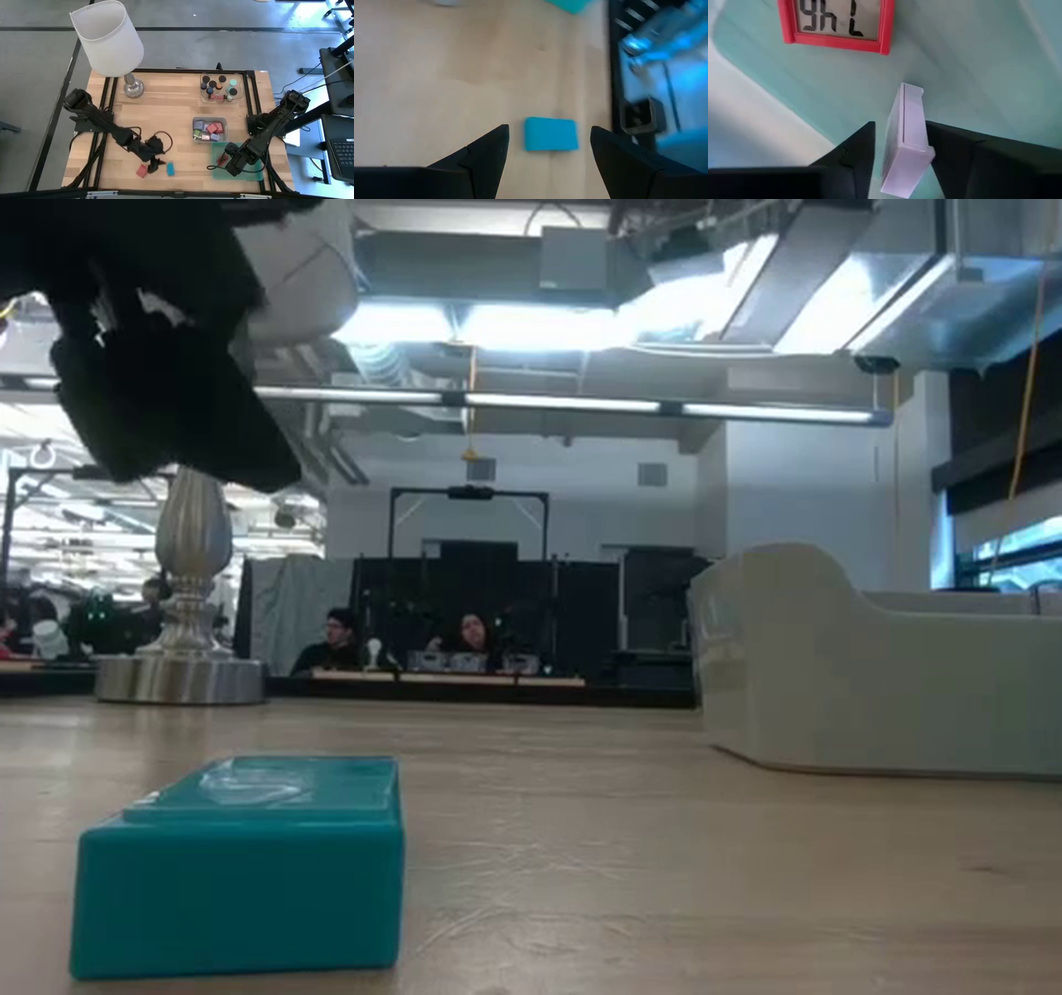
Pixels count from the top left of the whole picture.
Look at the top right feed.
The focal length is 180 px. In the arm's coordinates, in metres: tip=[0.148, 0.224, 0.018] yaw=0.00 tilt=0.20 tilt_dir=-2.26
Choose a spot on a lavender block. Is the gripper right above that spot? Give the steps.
Lavender block: at (904, 138)
Where the gripper would land: (901, 129)
Gap right in the image ≈ 0.001 m
Gap up in the image ≈ 0.013 m, after correcting for the viewing angle (in raw pixels, the point is below the landing spot)
Image right, in the arm's axes = (cos(yaw), sin(yaw)) = (cos(0.00), sin(0.00)) = (1.000, 0.000)
Image up, in the arm's axes = (-sin(yaw), cos(yaw)) = (0.000, 1.000)
Move = gap right * image right + gap up * image up = 0.001 * (1.000, 0.000) + 0.013 * (0.000, 1.000) = (0.001, 0.013) m
New position = tip + move = (0.148, 0.224) + (0.001, 0.013) = (0.149, 0.237) m
Distance to move = sqrt(0.001^2 + 0.013^2) = 0.013 m
Lined up (within 0.02 m)? 0.013 < 0.02, so yes
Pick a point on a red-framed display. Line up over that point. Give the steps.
Red-framed display: at (838, 24)
Where the gripper would land: (901, 129)
Gap right in the image ≈ -0.039 m
Gap up in the image ≈ 0.057 m
Image right, in the arm's axes = (cos(yaw), sin(yaw)) = (cos(0.00), sin(0.00)) = (1.000, 0.000)
Image up, in the arm's axes = (-sin(yaw), cos(yaw)) = (0.000, 1.000)
Move = gap right * image right + gap up * image up = -0.039 * (1.000, 0.000) + 0.057 * (0.000, 1.000) = (-0.039, 0.057) m
New position = tip + move = (0.148, 0.224) + (-0.039, 0.057) = (0.109, 0.281) m
Distance to move = sqrt((-0.039)^2 + 0.057^2) = 0.069 m
Lined up already (within 0.02 m)? 0.069 >= 0.02, so no
